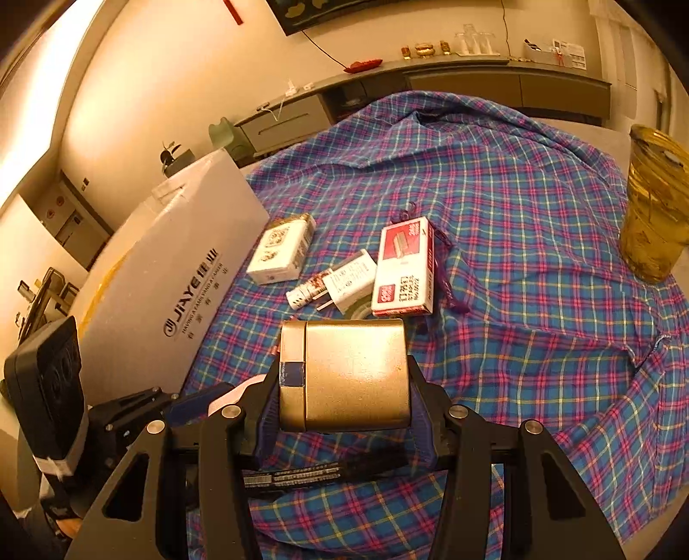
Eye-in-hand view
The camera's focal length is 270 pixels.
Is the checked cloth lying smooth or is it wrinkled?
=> Wrinkled
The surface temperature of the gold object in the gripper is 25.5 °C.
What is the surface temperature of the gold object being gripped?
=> The gold object's surface temperature is 25.5 °C.
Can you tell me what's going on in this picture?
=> A black gripper holds a gold-coloured object above a table covered with a checked cloth, where small boxes and other items lie, with a long cabinet against the wall behind.
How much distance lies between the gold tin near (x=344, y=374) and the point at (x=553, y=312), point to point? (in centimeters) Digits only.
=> 15.1
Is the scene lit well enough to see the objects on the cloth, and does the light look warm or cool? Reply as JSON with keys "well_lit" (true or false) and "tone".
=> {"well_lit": true, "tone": "warm"}
